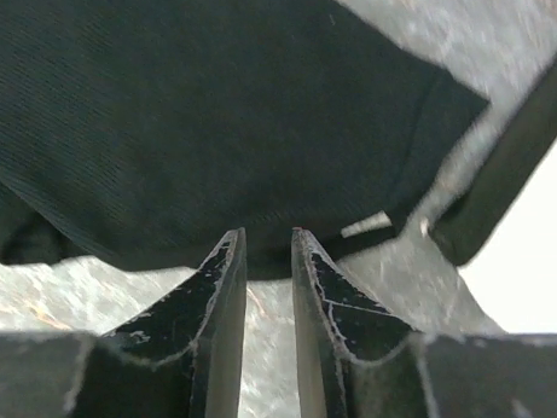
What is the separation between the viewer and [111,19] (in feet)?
0.637

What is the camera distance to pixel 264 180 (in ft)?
0.644

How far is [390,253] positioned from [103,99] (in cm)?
12.5

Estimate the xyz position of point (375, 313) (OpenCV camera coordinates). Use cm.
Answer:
(1.6, 1.7, 8.8)

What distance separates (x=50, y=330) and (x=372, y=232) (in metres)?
0.133

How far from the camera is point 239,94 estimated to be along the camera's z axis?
197 millimetres

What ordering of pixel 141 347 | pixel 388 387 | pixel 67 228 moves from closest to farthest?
1. pixel 388 387
2. pixel 141 347
3. pixel 67 228

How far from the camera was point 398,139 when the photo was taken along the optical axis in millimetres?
194

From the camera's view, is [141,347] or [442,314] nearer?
[141,347]

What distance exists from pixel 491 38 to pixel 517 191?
6.1 centimetres

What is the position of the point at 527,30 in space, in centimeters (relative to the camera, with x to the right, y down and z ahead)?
(9.7, -6.9, 19.9)

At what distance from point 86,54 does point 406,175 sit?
0.422 ft

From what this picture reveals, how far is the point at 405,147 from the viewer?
0.194m

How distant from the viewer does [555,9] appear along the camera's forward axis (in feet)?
0.651

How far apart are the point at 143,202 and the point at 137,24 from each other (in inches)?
2.67

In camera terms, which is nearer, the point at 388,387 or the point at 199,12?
the point at 388,387

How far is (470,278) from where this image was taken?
7.89 inches

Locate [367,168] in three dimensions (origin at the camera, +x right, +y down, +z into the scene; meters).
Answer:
(0.033, -0.015, 0.194)

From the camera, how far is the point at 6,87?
191mm

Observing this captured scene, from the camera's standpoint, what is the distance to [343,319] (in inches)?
3.34

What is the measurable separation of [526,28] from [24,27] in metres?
0.192

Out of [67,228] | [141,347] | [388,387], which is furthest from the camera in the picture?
[67,228]
